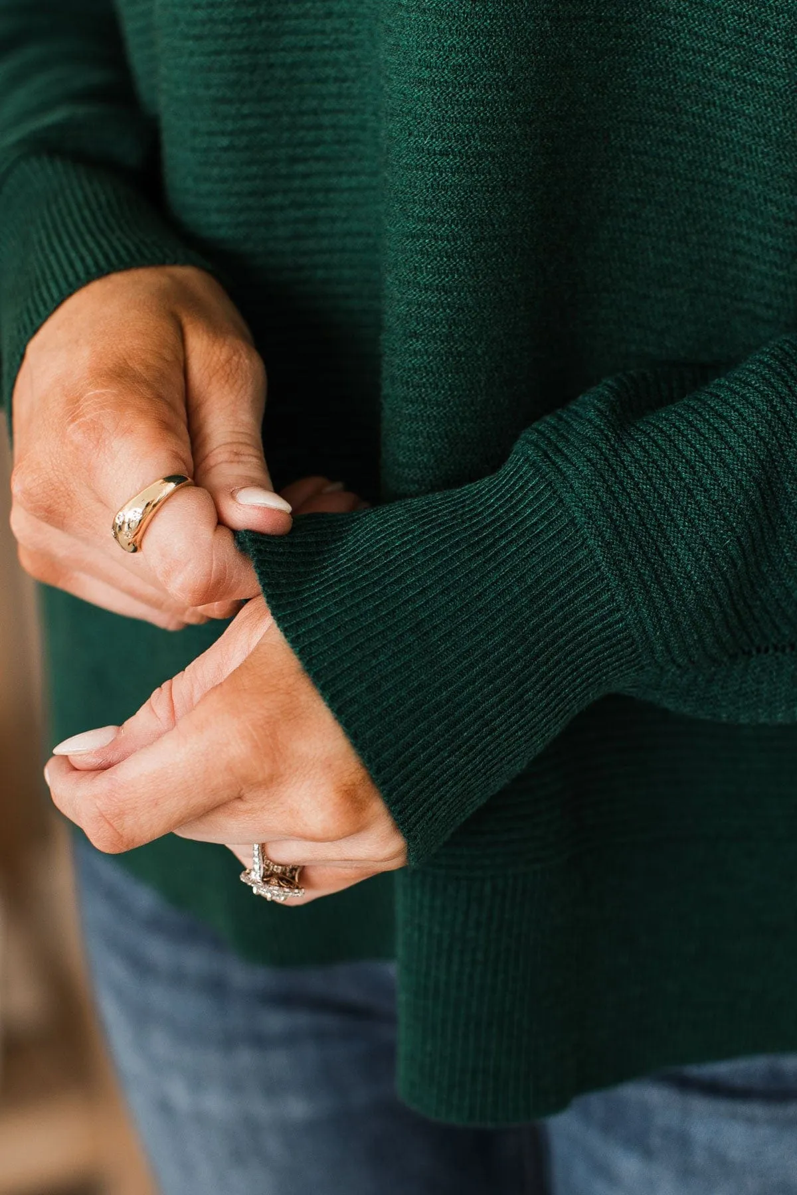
Operator: Would the ribbed cuff seen at (447, 636) go between two walls 40 mm apart? (Y/N)
Robot: N
